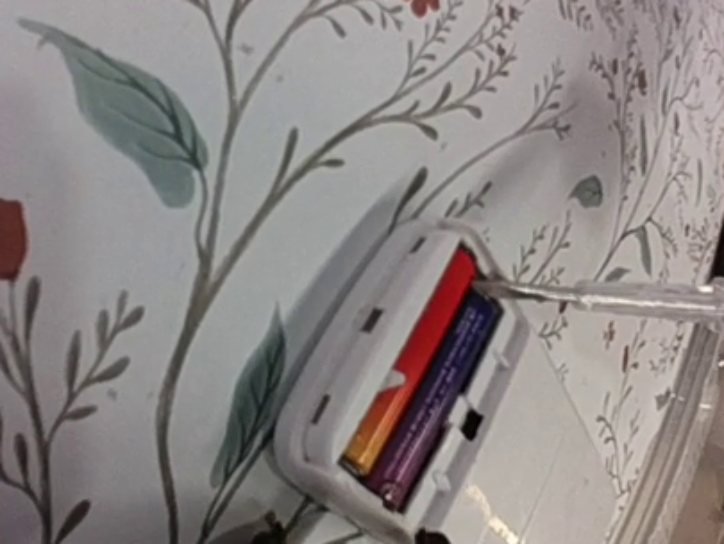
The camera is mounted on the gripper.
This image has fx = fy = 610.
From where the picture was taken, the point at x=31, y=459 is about 0.066 metres away.
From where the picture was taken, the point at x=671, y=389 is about 0.286 metres away.
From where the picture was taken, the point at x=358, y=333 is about 0.100 metres away.
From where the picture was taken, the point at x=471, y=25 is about 0.126 metres away.
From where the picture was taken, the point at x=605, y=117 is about 0.185 metres away.
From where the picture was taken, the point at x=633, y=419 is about 0.240 metres away.
